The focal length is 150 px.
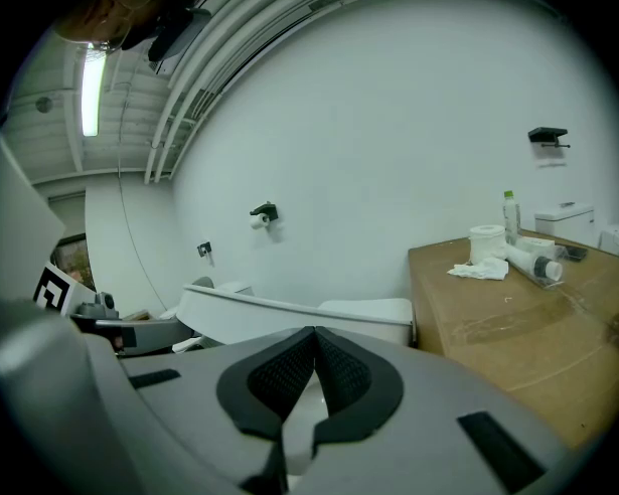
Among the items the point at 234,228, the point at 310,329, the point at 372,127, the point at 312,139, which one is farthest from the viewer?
the point at 234,228

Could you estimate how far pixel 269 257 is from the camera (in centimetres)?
110.5

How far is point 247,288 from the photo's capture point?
1.047 m

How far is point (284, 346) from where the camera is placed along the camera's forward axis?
0.254ft

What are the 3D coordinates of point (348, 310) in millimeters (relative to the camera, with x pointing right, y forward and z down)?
(160, 580, 257)

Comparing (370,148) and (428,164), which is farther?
(370,148)

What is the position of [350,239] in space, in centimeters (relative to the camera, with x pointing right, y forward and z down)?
(21.8, 78.4, -4.0)

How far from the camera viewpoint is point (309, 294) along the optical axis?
99.0 cm

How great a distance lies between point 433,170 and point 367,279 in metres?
0.624

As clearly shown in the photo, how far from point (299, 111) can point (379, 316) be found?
1.177 m

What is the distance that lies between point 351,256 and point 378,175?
1.416 ft

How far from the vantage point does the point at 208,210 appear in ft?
4.767

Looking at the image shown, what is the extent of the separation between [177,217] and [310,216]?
2.536m

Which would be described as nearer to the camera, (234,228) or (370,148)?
(370,148)

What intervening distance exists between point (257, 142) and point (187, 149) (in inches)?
62.46

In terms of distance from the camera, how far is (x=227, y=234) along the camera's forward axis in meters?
1.328

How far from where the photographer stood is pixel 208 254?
5.315 feet

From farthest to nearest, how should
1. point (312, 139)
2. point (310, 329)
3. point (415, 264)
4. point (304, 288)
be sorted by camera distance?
point (304, 288) > point (312, 139) > point (415, 264) > point (310, 329)

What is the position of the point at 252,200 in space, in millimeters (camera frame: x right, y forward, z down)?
(-433, 1087, -354)

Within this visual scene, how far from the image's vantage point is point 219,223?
1373 millimetres

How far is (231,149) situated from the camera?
111.7cm

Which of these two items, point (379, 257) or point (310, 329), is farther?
point (379, 257)

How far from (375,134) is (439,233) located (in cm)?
56.2
